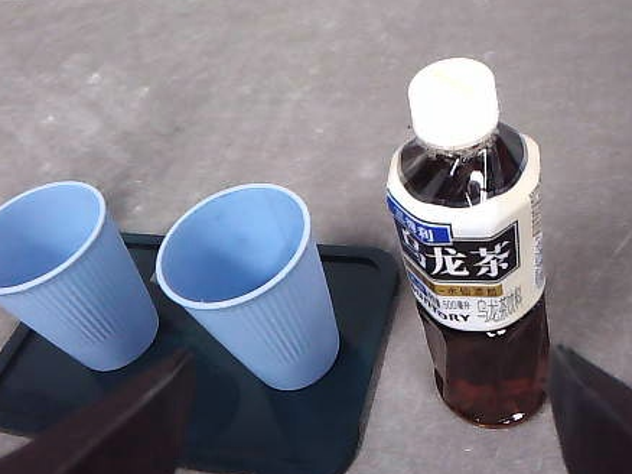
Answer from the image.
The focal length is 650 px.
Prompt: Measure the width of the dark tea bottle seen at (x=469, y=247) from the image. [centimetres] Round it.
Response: 6

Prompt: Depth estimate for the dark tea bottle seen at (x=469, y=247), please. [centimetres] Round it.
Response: 24

